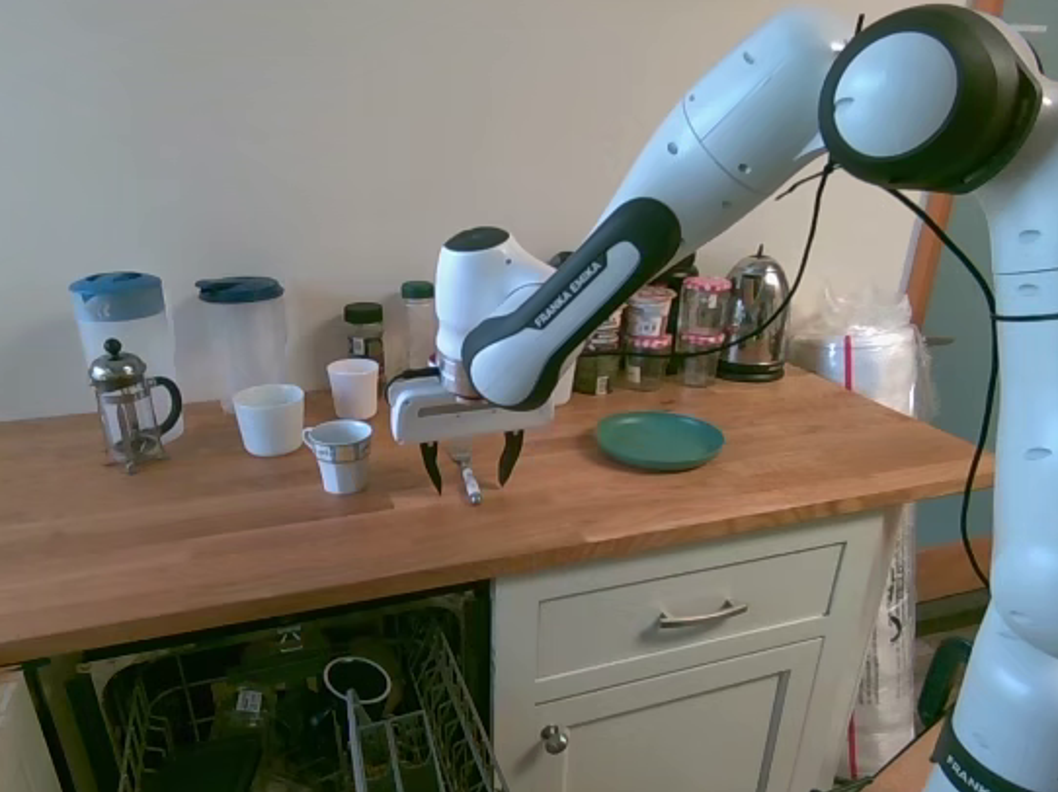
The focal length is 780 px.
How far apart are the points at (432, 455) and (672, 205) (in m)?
0.449
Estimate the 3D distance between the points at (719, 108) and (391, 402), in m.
0.473
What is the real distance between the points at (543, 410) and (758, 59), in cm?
46.4
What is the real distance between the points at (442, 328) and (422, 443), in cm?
16.4
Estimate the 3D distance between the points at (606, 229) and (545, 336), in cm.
10.9
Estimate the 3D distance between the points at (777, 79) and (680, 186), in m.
0.098
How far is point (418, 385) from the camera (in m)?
0.900
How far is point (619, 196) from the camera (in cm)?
63.9
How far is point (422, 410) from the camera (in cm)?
91.0
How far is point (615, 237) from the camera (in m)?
0.631
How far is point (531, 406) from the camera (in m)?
0.746
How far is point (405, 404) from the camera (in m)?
0.896
